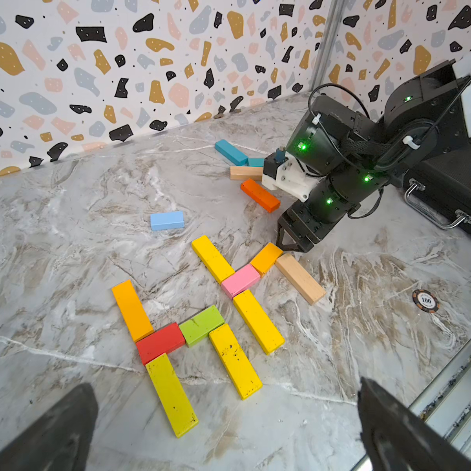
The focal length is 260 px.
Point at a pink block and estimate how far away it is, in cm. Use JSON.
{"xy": [242, 280], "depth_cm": 41.7}
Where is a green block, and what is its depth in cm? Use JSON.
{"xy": [197, 327], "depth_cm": 37.2}
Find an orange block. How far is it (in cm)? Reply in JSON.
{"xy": [252, 188], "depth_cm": 54.7}
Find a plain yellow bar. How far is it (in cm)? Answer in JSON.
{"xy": [265, 332], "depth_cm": 37.2}
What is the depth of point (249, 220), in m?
0.512
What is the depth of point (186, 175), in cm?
57.8
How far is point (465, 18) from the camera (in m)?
0.570
